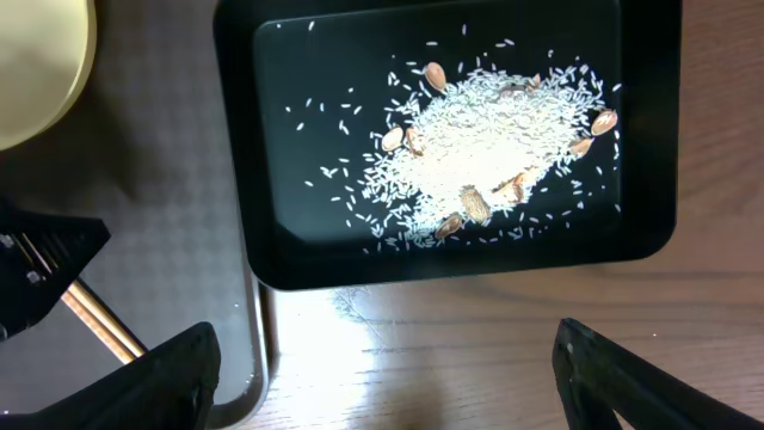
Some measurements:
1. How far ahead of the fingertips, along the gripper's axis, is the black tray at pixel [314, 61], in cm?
21.0 cm
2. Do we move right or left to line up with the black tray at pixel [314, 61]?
left
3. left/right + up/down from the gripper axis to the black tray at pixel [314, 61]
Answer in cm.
left by 4.5 cm / up by 5.6 cm
